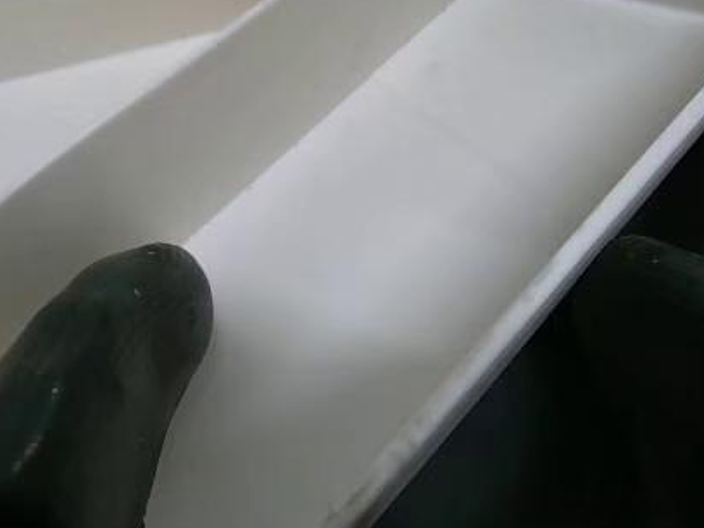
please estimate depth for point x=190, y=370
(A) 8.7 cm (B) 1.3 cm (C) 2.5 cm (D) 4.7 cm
(A)
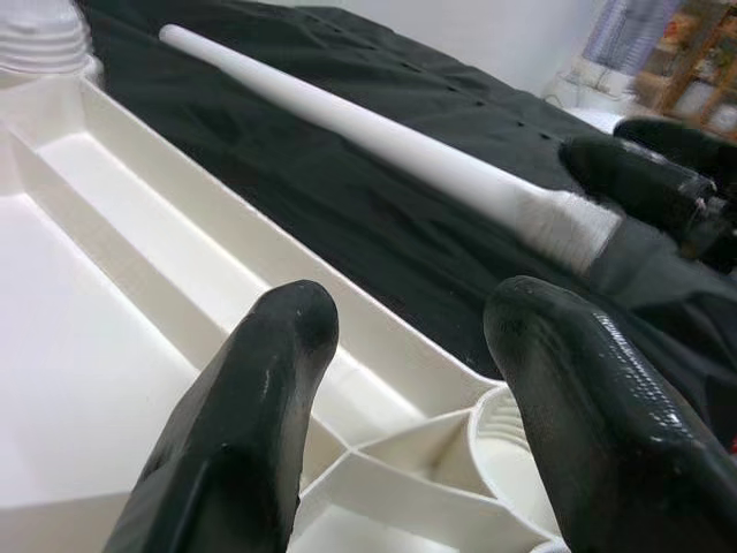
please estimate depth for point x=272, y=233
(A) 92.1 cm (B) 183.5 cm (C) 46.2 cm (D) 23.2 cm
(D)
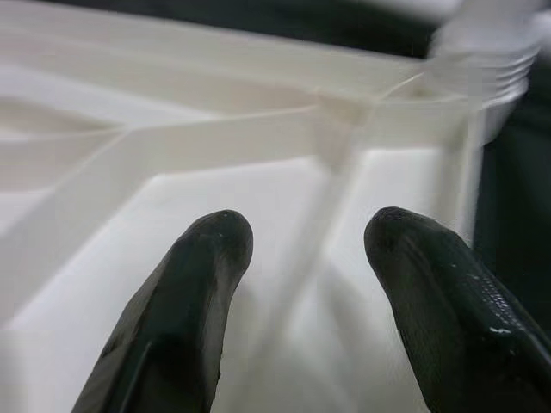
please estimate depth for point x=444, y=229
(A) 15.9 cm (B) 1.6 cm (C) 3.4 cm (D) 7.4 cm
(D)
